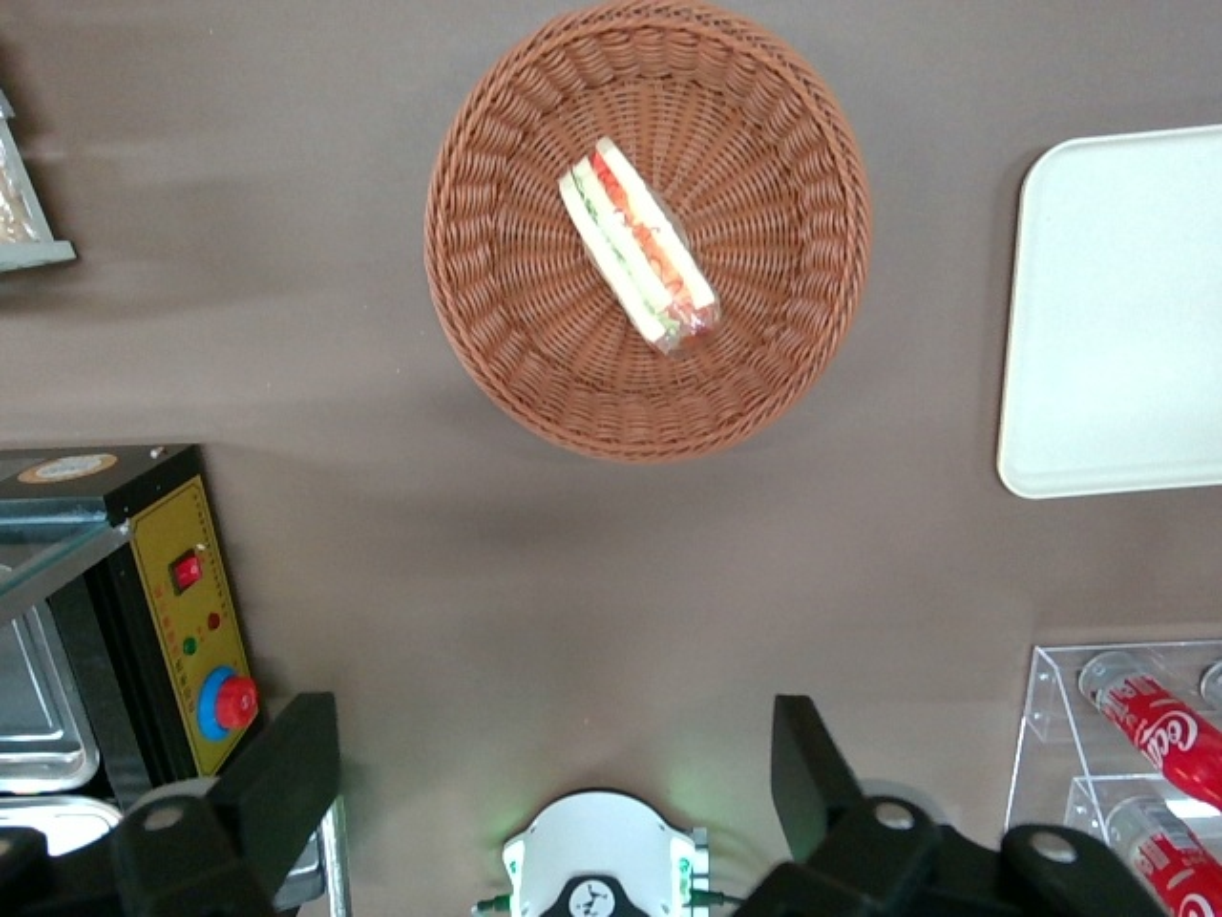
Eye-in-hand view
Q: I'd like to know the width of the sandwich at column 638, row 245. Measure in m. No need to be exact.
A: 0.05 metres
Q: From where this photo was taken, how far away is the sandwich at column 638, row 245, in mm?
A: 444 millimetres
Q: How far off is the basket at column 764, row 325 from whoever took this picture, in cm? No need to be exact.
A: 54 centimetres
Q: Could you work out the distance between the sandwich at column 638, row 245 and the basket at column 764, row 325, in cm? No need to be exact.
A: 14 centimetres
